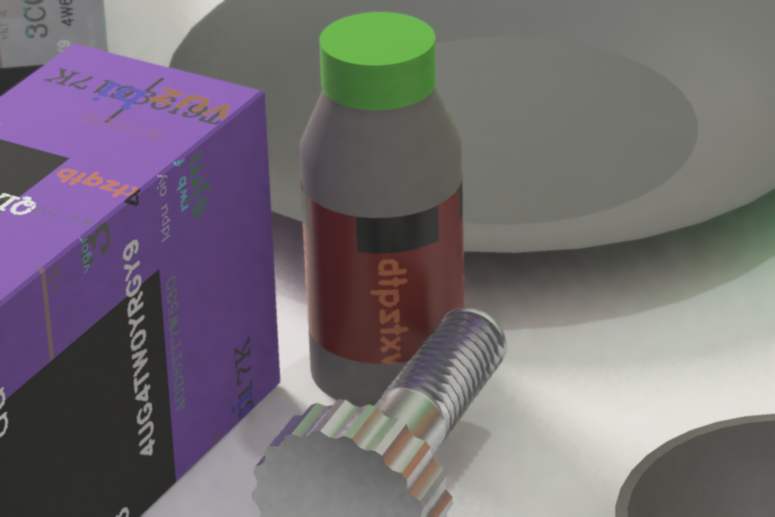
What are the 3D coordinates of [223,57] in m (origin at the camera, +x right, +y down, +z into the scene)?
(-0.052, -0.064, 0.936)

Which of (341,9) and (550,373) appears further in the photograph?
(341,9)

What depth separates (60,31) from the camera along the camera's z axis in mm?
943

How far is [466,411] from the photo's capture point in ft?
2.605

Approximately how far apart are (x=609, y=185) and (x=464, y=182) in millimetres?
44

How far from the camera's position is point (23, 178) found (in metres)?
0.723

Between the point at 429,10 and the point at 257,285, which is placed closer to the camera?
the point at 257,285

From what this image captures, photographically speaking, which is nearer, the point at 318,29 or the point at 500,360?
the point at 500,360

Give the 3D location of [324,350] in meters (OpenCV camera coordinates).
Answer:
(-0.017, 0.025, 0.795)

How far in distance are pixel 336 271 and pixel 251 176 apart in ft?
0.116

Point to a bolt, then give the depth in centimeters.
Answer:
[384, 437], 70.5 centimeters

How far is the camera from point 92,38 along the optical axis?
94.5cm

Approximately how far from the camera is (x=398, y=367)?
78.9 centimetres

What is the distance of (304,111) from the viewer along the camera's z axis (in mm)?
929

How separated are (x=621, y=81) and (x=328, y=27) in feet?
0.652

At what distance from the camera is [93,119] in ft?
2.454

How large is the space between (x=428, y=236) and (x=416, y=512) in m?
0.094

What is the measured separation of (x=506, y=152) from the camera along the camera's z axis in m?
0.906
